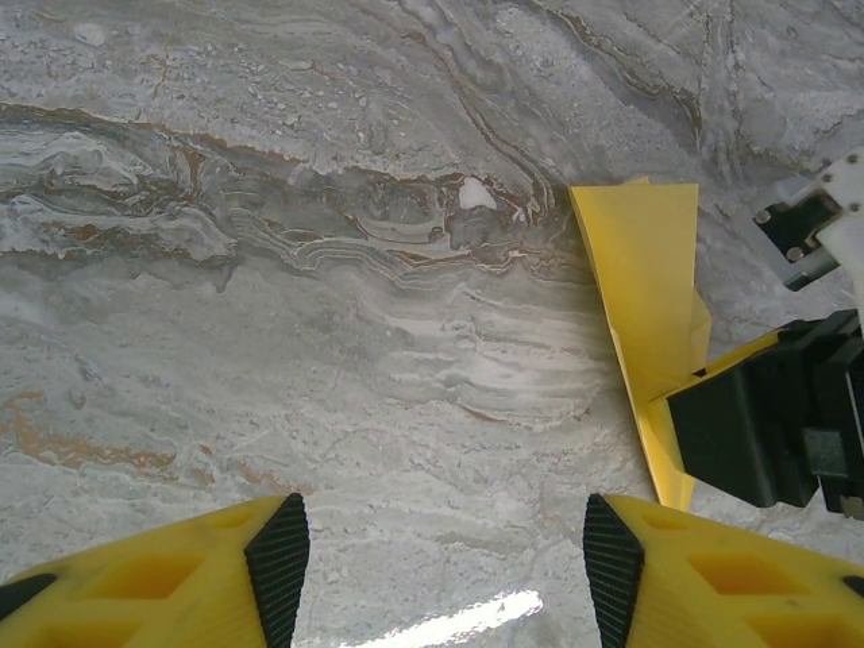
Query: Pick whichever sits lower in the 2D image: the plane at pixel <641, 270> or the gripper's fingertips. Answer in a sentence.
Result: The gripper's fingertips are lower in the 2D image.
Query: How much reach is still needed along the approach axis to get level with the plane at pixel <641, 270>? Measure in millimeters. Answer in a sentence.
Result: The plane at pixel <641, 270> lies ahead of the gripper tips, along the gripper axis, by 198 mm.
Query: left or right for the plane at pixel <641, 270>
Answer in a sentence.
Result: Relative to the end effector, the plane at pixel <641, 270> falls on the right.
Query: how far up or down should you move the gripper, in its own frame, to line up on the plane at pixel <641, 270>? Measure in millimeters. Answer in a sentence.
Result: The TCP, moving up or down in gripper coordinates to center on the plane at pixel <641, 270>, needs to go 23 mm down.
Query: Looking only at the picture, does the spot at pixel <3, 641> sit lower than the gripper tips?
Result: Yes.
